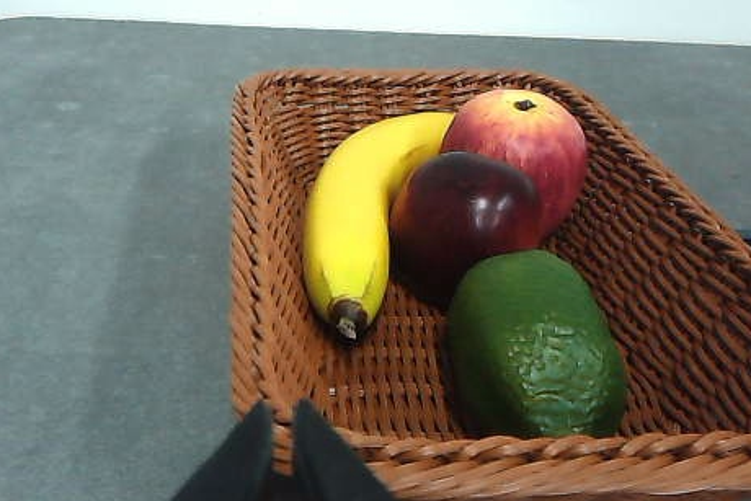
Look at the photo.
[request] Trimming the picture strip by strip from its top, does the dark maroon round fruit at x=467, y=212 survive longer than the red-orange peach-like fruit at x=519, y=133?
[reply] yes
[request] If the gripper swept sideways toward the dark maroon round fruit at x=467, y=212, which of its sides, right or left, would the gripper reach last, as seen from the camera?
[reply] right
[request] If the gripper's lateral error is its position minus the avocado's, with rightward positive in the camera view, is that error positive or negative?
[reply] negative
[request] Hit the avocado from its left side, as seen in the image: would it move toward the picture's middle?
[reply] no
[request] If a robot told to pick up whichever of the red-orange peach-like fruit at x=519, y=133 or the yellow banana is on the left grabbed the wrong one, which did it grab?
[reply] the red-orange peach-like fruit
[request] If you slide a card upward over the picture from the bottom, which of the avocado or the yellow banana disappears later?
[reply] the yellow banana
